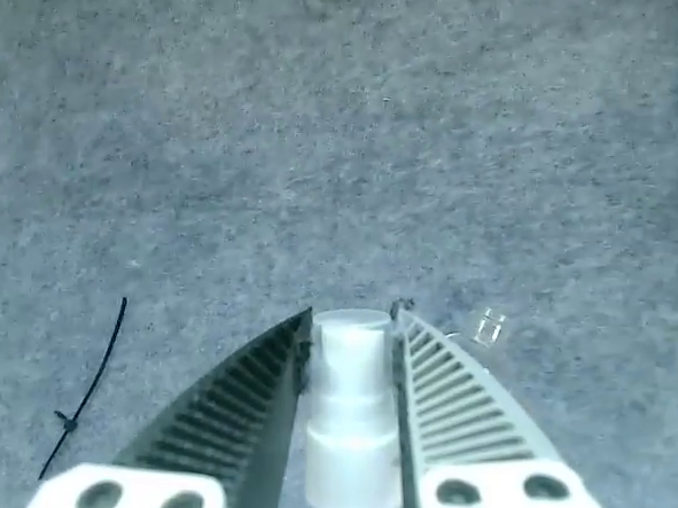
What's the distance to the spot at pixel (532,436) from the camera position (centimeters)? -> I'd say 8.7 centimeters.
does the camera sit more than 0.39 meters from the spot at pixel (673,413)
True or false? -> false
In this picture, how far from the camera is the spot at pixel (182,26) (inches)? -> I'd say 10.7 inches.
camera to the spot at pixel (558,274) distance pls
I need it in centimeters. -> Roughly 23.2 centimeters.
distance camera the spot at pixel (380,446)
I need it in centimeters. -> I'd say 12.3 centimeters.
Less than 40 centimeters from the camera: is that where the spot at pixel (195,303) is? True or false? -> true
